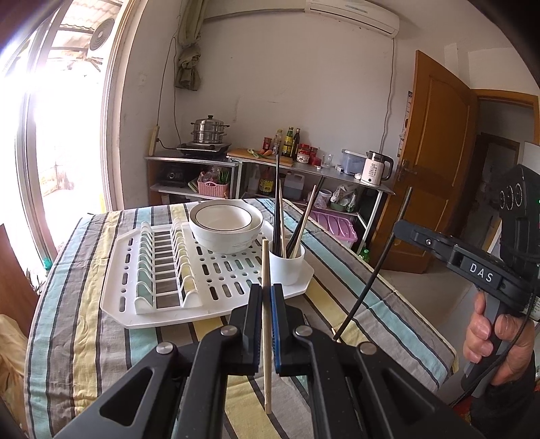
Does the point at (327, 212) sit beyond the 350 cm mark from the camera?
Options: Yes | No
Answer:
No
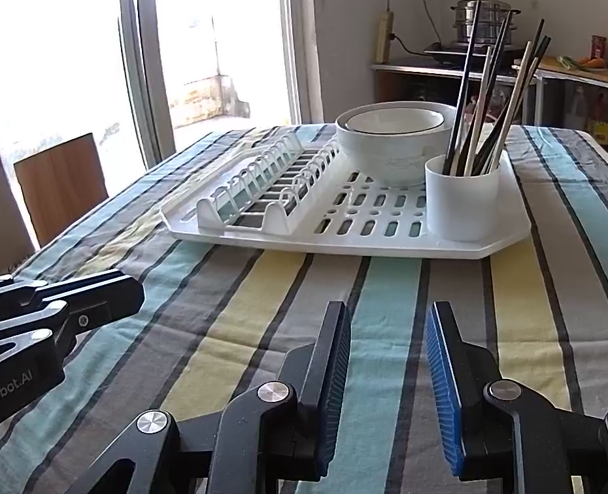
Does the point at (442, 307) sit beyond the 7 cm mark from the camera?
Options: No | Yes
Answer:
Yes
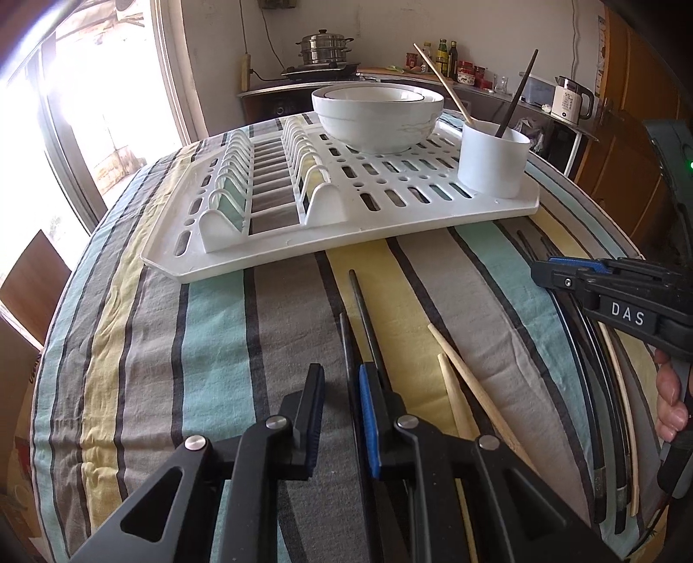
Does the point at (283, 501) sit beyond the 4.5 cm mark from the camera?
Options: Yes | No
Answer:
Yes
